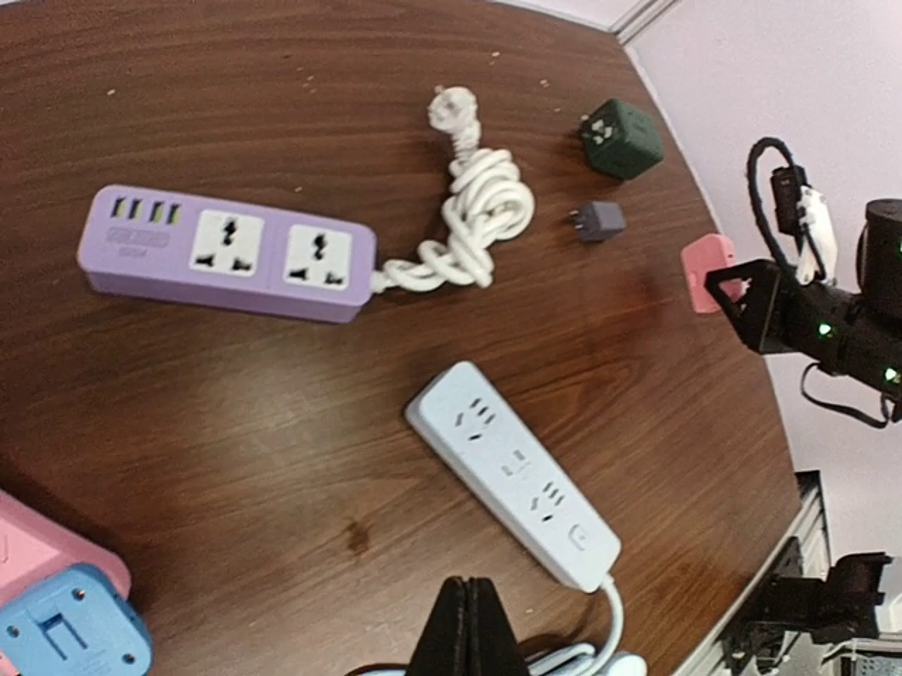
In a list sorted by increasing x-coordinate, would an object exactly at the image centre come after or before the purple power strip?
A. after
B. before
A. after
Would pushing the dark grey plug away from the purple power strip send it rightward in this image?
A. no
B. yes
B. yes
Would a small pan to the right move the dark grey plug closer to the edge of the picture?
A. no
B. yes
A. no
